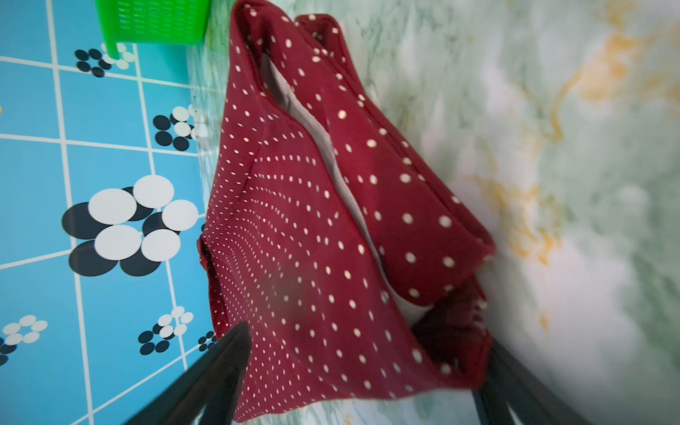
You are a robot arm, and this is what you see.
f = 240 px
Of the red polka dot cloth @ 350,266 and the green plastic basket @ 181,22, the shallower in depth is the red polka dot cloth.
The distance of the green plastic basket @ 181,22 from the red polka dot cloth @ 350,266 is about 14.6 in.
